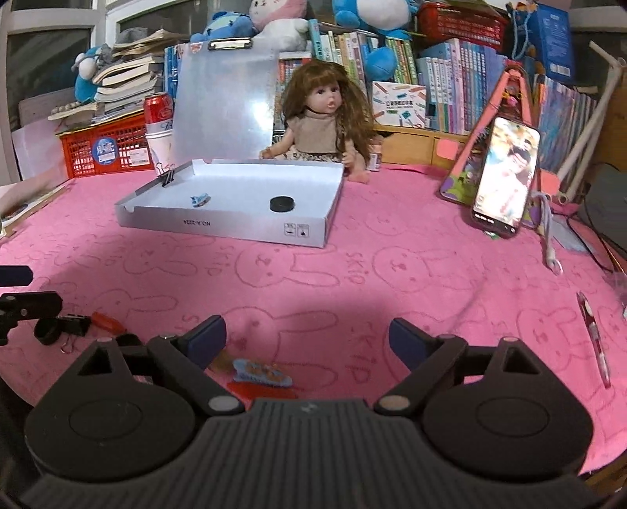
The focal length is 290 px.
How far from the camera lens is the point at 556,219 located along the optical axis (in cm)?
40.4

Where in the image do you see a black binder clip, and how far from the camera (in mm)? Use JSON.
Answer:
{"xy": [167, 176], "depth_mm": 453}

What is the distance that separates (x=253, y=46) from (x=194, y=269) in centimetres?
51.4

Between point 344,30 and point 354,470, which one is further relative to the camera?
point 344,30

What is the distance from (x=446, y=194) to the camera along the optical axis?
442 millimetres

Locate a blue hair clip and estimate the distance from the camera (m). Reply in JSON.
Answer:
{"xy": [261, 374], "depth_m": 0.171}

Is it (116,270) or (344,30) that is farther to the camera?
(344,30)

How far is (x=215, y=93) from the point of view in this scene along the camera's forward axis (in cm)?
54.0

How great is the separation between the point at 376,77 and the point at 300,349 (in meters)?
0.559

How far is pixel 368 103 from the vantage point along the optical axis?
0.511 meters

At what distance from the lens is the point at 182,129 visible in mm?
544

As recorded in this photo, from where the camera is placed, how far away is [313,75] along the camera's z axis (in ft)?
1.476

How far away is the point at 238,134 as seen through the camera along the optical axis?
21.83 inches

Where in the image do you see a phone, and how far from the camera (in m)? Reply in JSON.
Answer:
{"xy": [506, 176], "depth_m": 0.329}

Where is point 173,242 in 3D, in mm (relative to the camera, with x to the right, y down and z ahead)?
(-162, -8, 320)

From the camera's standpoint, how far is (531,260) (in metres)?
0.299

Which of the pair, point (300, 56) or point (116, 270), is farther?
point (300, 56)

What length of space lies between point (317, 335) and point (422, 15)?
0.748m

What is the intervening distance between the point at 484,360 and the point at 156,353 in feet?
0.334

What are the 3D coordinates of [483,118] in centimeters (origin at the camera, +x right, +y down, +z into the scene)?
(25.9, -19.7, 35.0)
